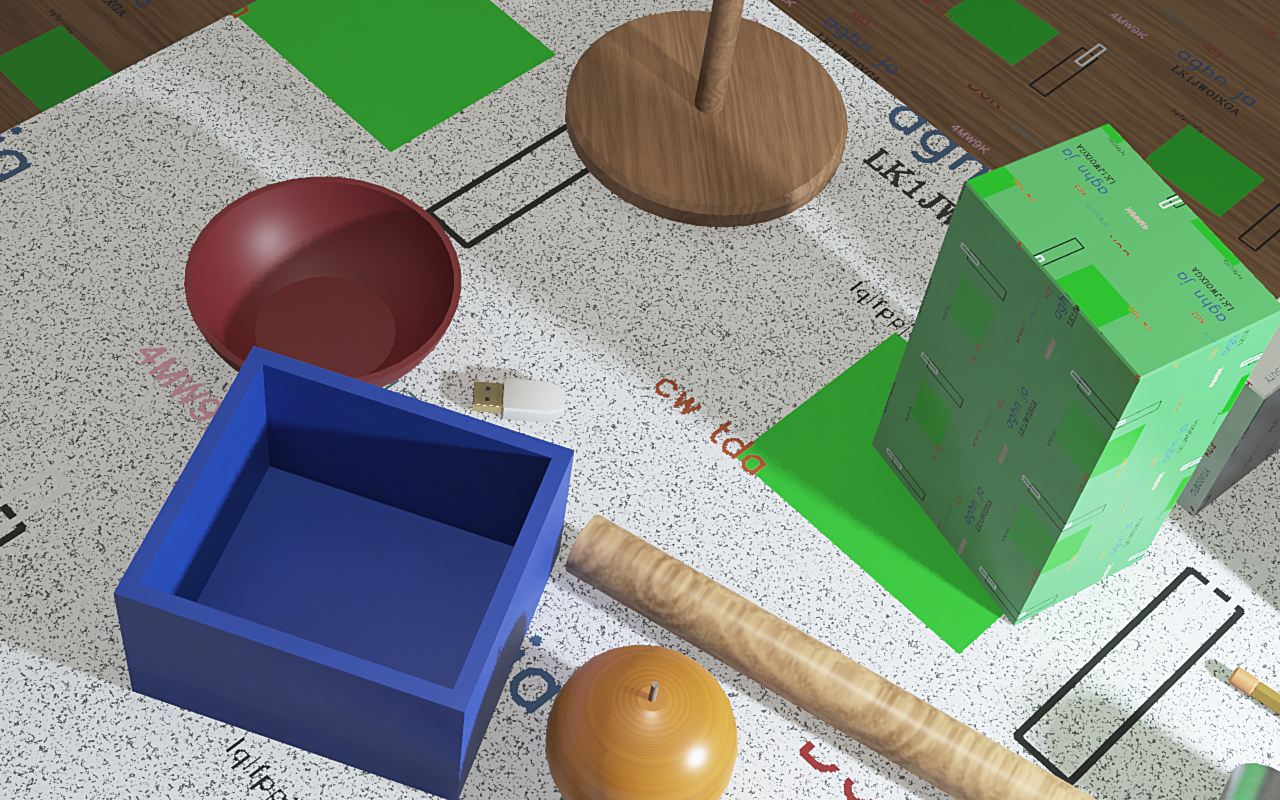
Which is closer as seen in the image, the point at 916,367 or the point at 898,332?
the point at 916,367

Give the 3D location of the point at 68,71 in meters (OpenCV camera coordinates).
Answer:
(-0.579, -0.333, 2.028)

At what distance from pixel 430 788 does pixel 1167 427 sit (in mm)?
286

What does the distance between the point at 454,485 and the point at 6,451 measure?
0.177m

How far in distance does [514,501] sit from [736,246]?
190mm

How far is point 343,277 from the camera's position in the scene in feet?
2.736

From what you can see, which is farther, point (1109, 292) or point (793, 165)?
point (793, 165)

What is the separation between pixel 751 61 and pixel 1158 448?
0.307 meters

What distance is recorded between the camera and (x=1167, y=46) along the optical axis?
2.235 m

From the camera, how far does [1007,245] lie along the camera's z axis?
68.3cm

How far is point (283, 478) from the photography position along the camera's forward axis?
77.3cm

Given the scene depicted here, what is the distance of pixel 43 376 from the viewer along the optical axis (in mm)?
793

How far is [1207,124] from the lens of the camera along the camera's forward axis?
2.167 metres

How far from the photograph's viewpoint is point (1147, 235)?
68.5 centimetres

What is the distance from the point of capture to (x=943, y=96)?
2.147 m

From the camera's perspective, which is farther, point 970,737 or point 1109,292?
point 970,737

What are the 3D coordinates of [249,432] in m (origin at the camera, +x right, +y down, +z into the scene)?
(-0.143, 0.012, 0.735)
